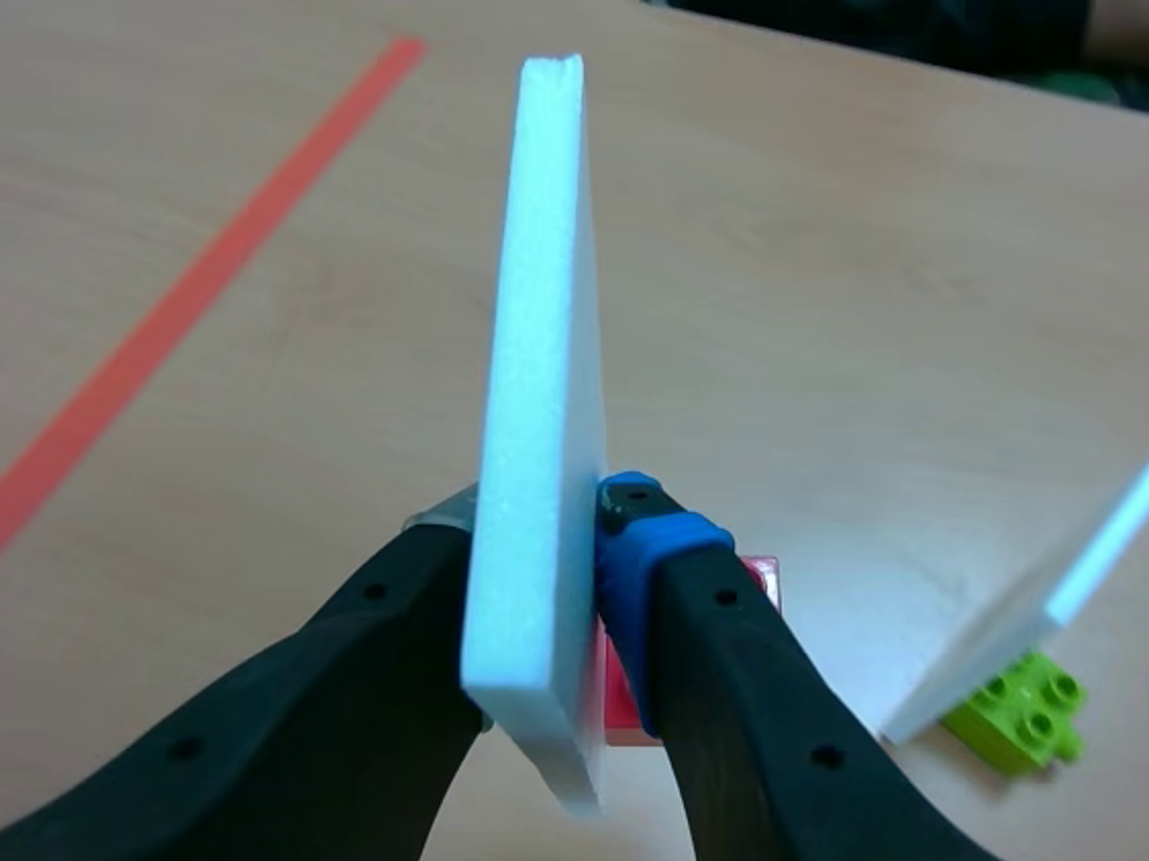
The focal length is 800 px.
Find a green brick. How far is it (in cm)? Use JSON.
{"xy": [1025, 715], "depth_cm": 23.3}
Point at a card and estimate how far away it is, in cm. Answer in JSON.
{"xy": [539, 409], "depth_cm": 8.2}
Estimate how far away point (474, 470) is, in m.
0.29
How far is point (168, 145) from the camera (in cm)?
38.0
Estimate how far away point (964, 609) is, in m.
0.28
